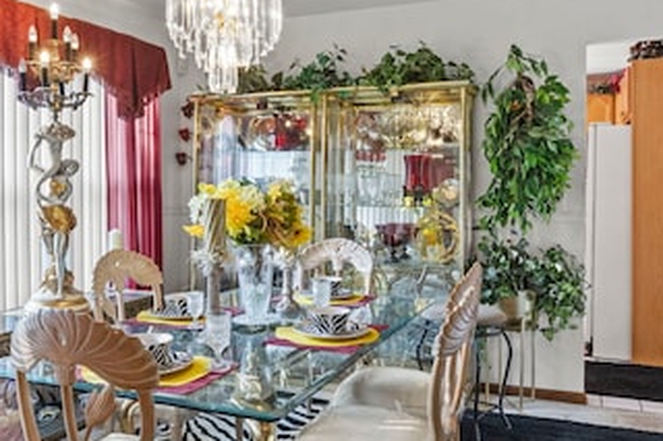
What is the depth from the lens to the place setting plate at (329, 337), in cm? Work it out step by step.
Edge pixels: (291, 332), (379, 332)
True span across the view ≈ 31.1 cm
Span in the image = 379 − 291 = 88 px
Focal length ≈ 650 px
Distance = focal length × true span / span in the image = 650 × 31.1 / 88 = 229.7 cm
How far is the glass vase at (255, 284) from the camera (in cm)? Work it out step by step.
Edge pixels: (253, 244), (253, 325)
True span across the view ≈ 31.0 cm
Span in the image = 325 − 244 = 81 px
Distance = focal length × true span / span in the image = 650 × 31.0 / 81 = 248.8 cm
